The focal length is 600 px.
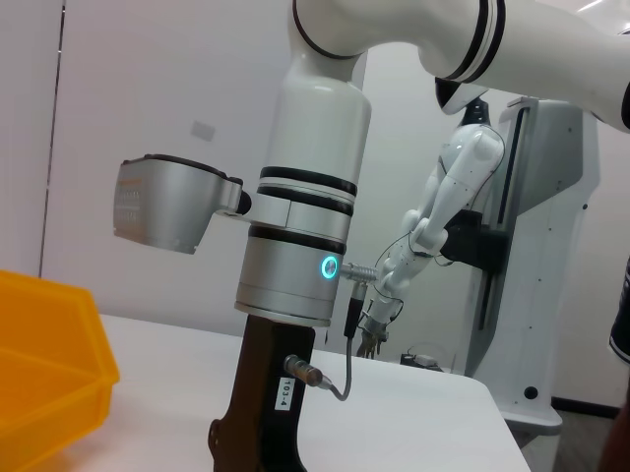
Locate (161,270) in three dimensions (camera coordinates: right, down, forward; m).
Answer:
(-0.200, 0.044, 0.821)

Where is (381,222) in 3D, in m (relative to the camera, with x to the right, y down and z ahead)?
(0.319, -0.070, 2.621)

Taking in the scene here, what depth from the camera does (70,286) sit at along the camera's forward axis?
46.1 centimetres

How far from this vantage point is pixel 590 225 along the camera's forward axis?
8.744 ft

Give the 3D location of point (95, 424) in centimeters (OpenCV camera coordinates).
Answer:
(-15.4, 13.5, 43.8)

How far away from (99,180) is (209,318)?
0.24 metres

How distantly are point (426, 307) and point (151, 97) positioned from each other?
2.10m

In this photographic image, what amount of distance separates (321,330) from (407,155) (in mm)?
1874

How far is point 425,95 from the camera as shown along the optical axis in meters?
2.54

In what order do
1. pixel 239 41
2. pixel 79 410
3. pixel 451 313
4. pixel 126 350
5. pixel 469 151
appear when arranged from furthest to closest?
pixel 451 313 → pixel 469 151 → pixel 239 41 → pixel 126 350 → pixel 79 410

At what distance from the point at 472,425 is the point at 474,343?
4.819ft

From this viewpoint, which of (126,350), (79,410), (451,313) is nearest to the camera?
(79,410)

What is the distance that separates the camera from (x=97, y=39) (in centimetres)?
78.8

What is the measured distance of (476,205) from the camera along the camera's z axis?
2053 millimetres

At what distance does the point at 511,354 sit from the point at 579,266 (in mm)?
941

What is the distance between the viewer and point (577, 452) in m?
2.41

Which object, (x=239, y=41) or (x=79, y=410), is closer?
(x=79, y=410)

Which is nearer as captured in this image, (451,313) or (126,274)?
(126,274)

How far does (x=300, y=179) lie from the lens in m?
0.39

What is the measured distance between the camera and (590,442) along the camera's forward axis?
2.52 meters

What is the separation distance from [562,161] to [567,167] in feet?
0.08

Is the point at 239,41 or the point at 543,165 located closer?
the point at 239,41

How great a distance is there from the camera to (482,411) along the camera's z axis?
651 mm
